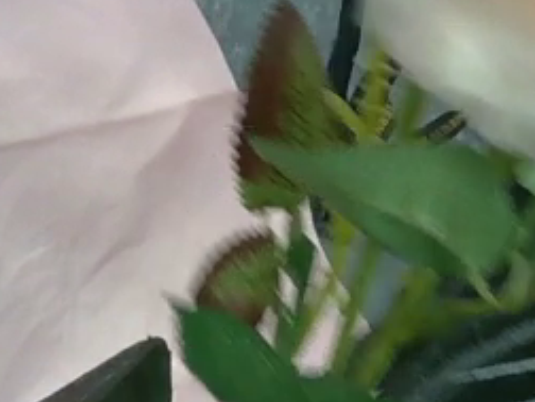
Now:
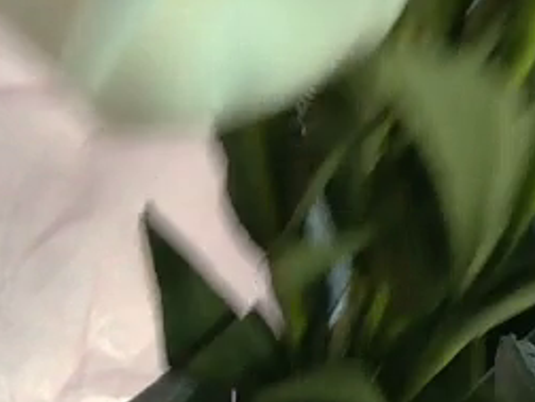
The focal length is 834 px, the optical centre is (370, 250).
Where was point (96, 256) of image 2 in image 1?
[153, 278]
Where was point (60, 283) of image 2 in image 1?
[120, 306]
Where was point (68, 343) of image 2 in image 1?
hidden
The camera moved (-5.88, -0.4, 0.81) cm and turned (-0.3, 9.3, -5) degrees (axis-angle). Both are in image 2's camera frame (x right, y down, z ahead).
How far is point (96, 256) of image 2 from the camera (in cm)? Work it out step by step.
Match in image 1: (153, 278)
Lens distortion: small
Corrected for the turn = (153, 278) rotated by (0.3, -9.3, 5) degrees = (-1, 249)
Parallax in x = -1 - 96 = -97 px
Pixels from centre = -1 - 370 = -371 px
Depth = (focal length * move right - pixels from centre * move ahead) / parallax = (834 * (-5.88) - (-371) * 0.81) / (-97) = (-4903.92 - (-300.51)) / (-97) = -4603.41 / (-97) = 47.5 cm
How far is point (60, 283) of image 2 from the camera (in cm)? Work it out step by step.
Match in image 1: (120, 306)
Lens distortion: small
Corrected for the turn = (120, 306) rotated by (0.3, -9.3, 5) degrees = (-40, 276)
Parallax in x = -40 - 60 = -100 px
Pixels from centre = -40 - 370 = -410 px
Depth = (focal length * move right - pixels from centre * move ahead) / parallax = (834 * (-5.88) - (-410) * 0.81) / (-100) = (-4903.92 - (-332.1)) / (-100) = -4571.82 / (-100) = 45.7 cm
